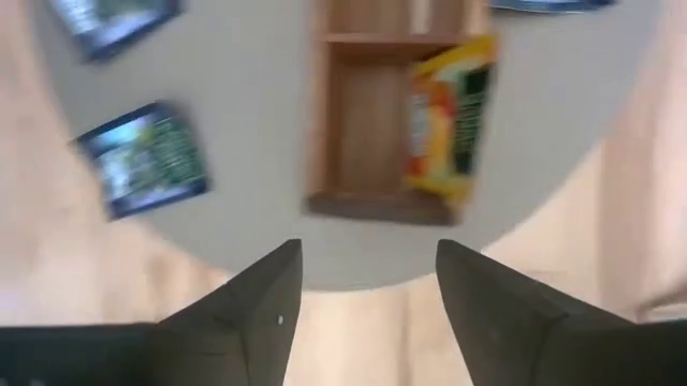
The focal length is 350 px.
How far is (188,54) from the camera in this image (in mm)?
221

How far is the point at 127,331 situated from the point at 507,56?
0.22 meters

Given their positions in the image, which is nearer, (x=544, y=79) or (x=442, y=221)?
(x=442, y=221)

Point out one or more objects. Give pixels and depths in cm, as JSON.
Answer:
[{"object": "orange packet", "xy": [446, 113], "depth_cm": 15.8}]

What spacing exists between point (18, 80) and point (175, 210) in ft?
0.47

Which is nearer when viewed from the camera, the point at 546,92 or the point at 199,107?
the point at 546,92

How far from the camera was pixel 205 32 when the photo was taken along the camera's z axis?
21.7cm

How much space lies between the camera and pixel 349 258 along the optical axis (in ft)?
0.74

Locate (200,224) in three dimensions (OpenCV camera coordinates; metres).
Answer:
(-0.096, 0.020, 0.238)

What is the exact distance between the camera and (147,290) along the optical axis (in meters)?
0.26

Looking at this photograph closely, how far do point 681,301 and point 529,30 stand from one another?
18.1 centimetres

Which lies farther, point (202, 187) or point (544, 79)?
point (202, 187)

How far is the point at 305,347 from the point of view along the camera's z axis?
0.802 feet

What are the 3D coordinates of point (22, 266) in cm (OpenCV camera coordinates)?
(-24.7, 5.5, 26.8)

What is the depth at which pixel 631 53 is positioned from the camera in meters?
0.19

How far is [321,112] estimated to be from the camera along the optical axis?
0.17m

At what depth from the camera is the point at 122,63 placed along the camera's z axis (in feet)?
0.75

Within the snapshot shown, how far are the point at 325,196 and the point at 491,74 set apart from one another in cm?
8.5
